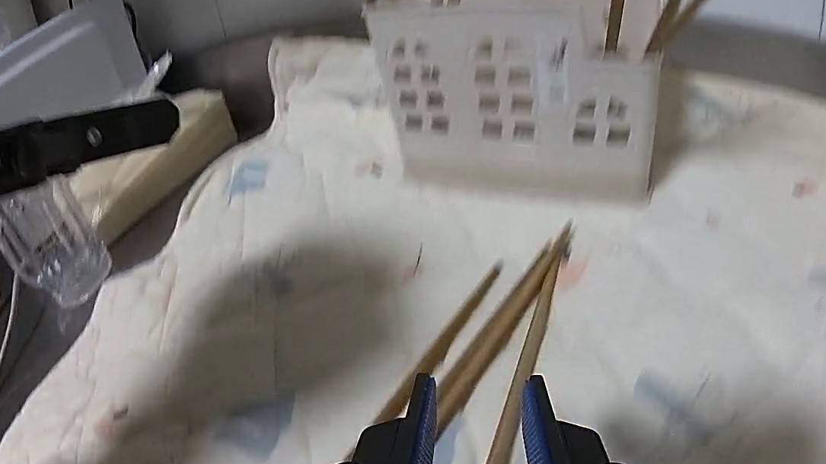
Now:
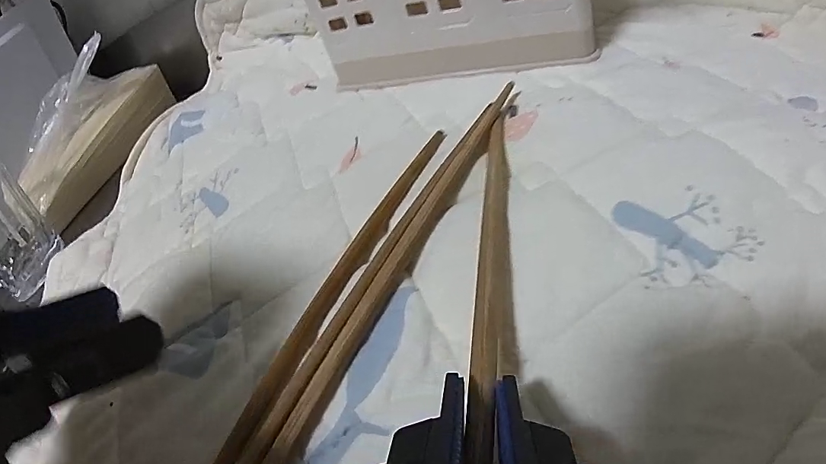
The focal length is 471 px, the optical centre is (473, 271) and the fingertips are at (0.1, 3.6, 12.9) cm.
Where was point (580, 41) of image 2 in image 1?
[636, 185]
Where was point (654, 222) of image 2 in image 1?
[668, 396]
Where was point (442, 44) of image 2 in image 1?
[511, 164]
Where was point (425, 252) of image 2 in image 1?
[475, 392]
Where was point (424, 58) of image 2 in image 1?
[491, 172]
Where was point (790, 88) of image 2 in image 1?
[813, 259]
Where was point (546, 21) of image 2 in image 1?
[610, 163]
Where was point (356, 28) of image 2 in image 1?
[431, 131]
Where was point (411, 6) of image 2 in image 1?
[488, 124]
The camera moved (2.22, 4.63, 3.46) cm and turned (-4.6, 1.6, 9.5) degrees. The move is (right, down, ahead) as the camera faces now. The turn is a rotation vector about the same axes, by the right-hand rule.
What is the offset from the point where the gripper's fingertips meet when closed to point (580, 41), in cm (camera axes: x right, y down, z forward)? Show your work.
In image 1: (636, 185)
Lens distortion: too large to triangulate
Depth by eye ~ 26.8 cm
Right of the camera ~ 6.8 cm
Down from the camera ~ -14.7 cm
From the fingertips = (right, down, depth) - fingertips = (6.8, -14.7, 26.8) - (0.1, 3.6, 12.9) = (6.7, -18.3, 13.9) cm
Between the fingers? no
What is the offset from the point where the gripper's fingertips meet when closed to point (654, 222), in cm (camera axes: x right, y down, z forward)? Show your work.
In image 1: (668, 396)
Lens distortion: too large to triangulate
Depth by eye ~ 17.4 cm
Right of the camera ~ 7.1 cm
Down from the camera ~ -1.9 cm
From the fingertips = (right, down, depth) - fingertips = (7.1, -1.9, 17.4) - (0.1, 3.6, 12.9) = (7.0, -5.5, 4.5) cm
Between the fingers? no
